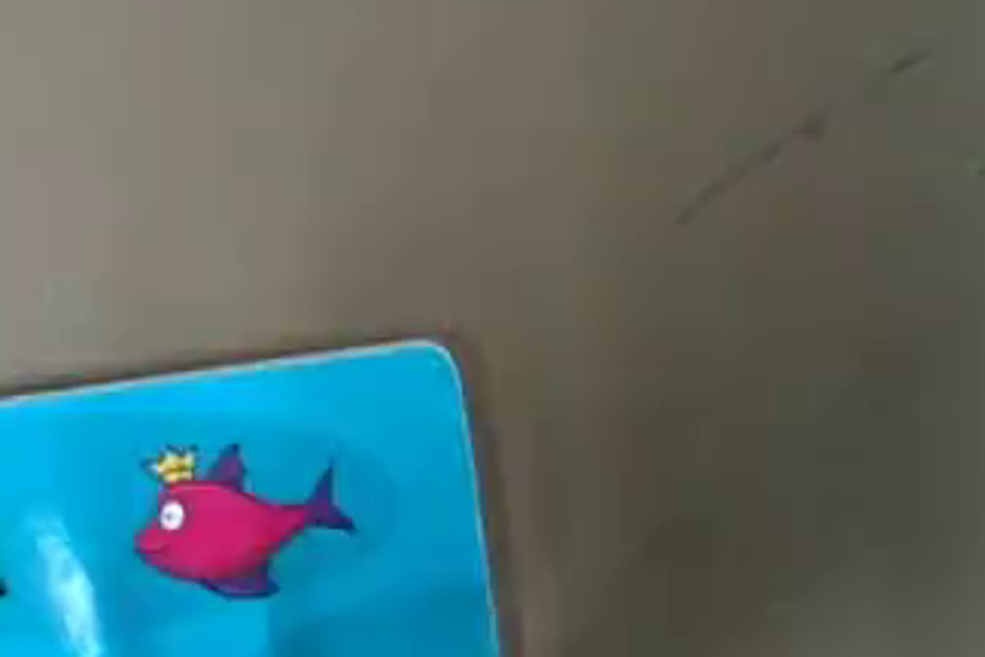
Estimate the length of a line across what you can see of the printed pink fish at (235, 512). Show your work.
True span: about 1.7 cm
Edge pixels: (212, 472), (272, 577)
Span in pixels = sqrt((272 - 212)^2 + (577 - 472)^2) = 121 px
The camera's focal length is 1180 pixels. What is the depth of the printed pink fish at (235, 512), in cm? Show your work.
Distance = focal length * true span / span in pixels = 1180 * 1.7 / 121 = 16.6 cm
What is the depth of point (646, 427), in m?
0.166
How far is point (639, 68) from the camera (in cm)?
15.5
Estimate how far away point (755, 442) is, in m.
0.167
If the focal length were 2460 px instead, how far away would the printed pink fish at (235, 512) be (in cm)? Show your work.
Distance = focal length * true span / span in pixels = 2460 * 1.7 / 121 = 34.6 cm
